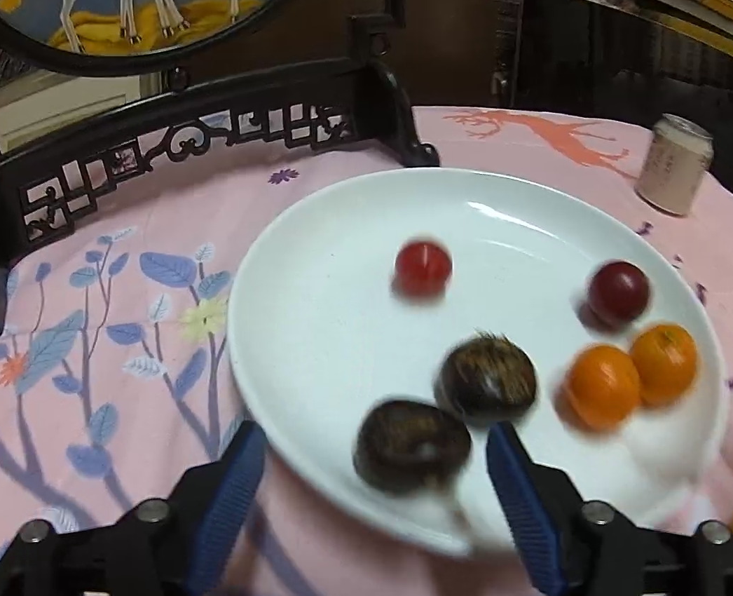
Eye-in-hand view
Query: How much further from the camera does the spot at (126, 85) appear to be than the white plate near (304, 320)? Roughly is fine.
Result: 24in
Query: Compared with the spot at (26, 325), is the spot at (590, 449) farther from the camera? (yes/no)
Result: No
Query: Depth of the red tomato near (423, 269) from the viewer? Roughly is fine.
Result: 9in
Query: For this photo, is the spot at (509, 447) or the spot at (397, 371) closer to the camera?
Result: The spot at (509, 447)
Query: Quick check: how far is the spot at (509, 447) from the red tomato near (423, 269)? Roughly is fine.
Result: 5in
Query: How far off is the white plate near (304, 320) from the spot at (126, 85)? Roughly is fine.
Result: 39in
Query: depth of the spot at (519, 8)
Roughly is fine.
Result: 31in
